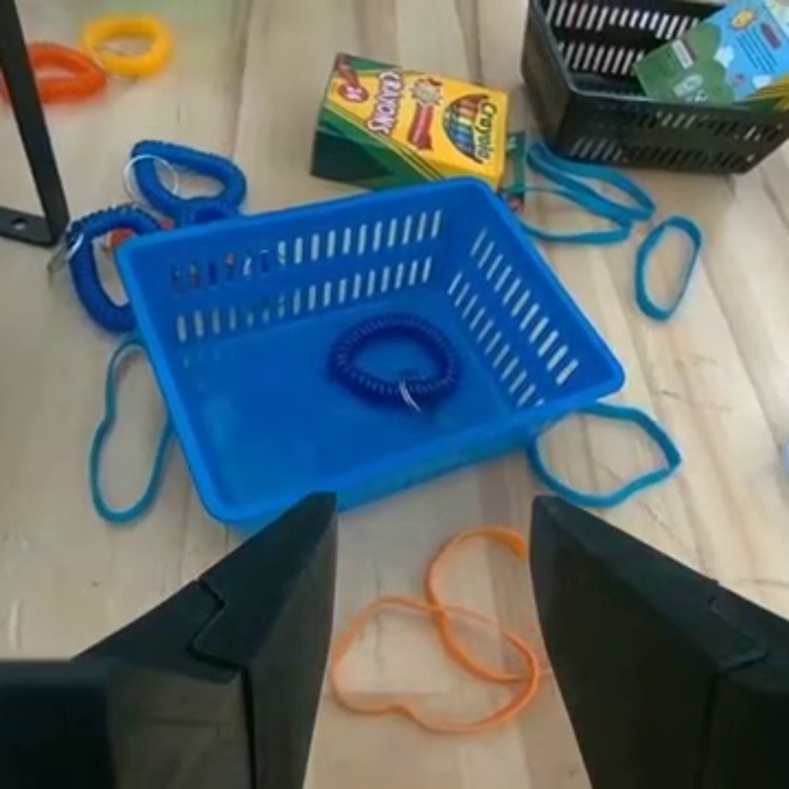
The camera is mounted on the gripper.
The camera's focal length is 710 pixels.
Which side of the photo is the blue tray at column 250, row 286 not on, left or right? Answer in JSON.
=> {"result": "right"}
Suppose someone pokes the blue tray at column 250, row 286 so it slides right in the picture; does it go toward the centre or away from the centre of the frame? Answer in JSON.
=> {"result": "toward the centre"}
